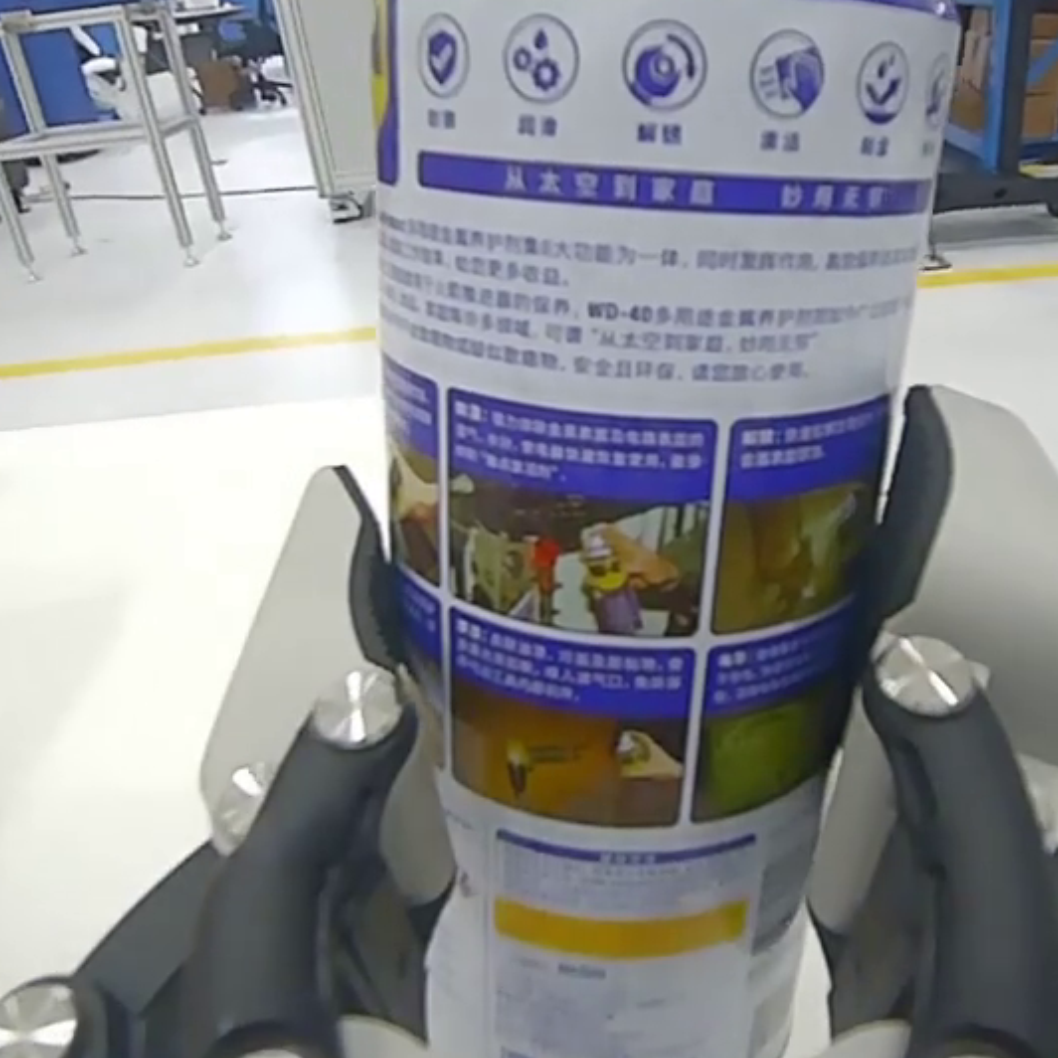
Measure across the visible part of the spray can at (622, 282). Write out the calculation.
Real size ~ 5.1 cm
Opposite edges: (382, 282), (913, 282)
Size in the image = 913 - 382 = 531 px
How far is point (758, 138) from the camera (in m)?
0.078
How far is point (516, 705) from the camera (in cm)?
9.9
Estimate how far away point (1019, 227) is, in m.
2.587
